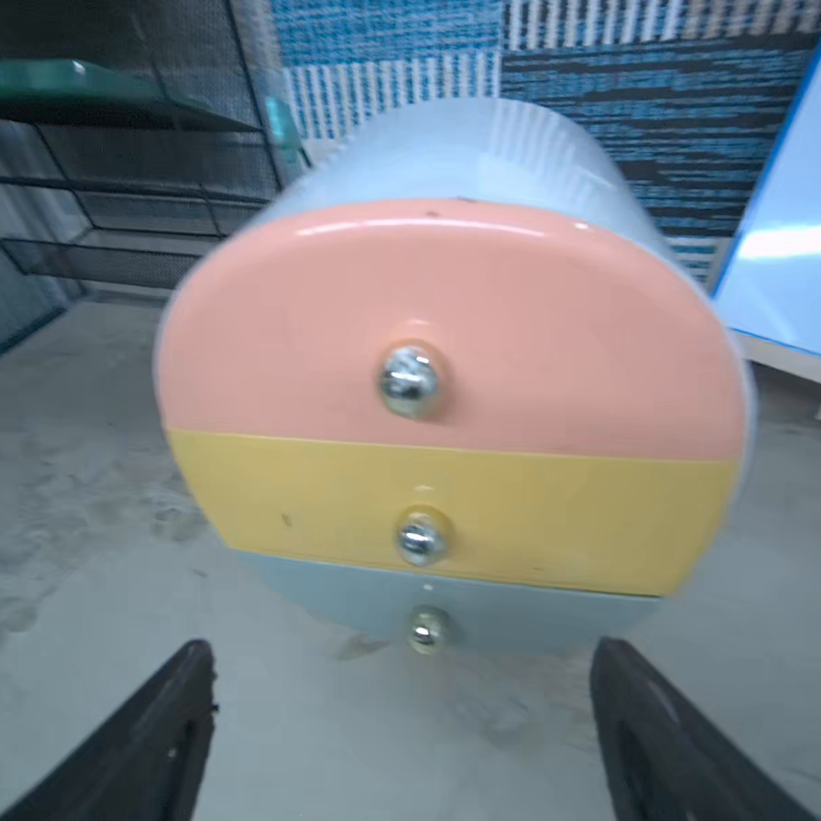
- Figure out the distance from the fingertips to the knob at pixel (410, 380).
- 2.6 inches.
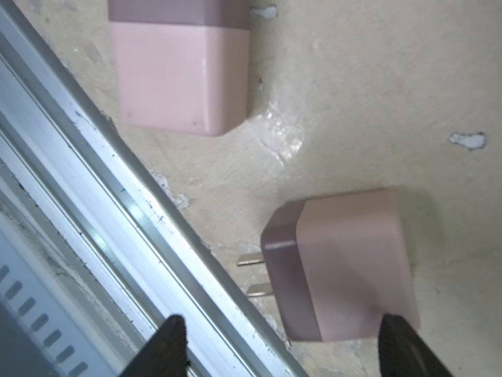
- Figure out the distance from the fingertips to the dusty pink plug at pixel (180, 15).
- 3.7 inches.
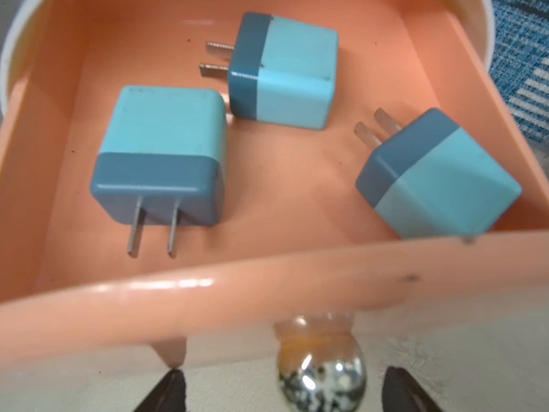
- Figure out the distance from the fingertips to the blue plug at pixel (278, 74).
- 4.1 inches.
